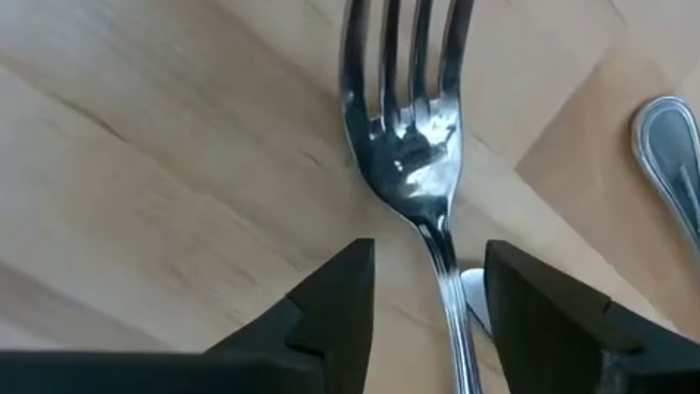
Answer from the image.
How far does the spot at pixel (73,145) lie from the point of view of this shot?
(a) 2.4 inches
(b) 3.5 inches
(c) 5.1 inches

b

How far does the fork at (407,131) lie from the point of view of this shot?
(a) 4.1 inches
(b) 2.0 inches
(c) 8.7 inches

a

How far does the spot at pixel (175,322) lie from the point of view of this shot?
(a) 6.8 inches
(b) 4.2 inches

b

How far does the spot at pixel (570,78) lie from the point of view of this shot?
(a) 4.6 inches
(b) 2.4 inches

a

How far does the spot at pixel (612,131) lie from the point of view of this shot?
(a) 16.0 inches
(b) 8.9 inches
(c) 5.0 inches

c

